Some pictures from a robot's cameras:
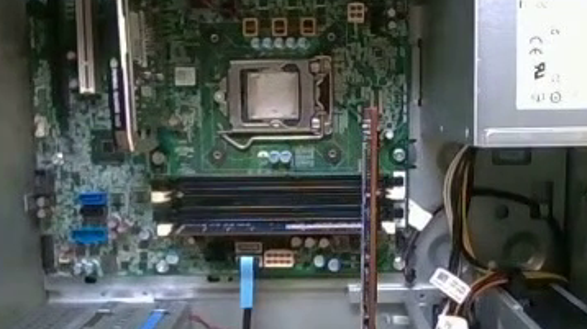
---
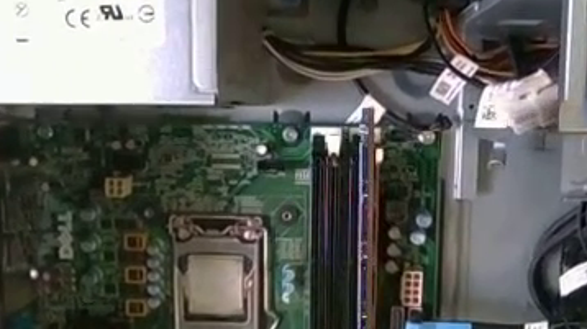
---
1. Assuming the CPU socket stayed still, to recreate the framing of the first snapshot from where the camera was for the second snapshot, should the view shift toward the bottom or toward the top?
toward the bottom
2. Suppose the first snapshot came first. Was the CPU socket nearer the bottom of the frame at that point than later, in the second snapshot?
no
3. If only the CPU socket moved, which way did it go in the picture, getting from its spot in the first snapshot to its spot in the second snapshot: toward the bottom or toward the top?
toward the bottom
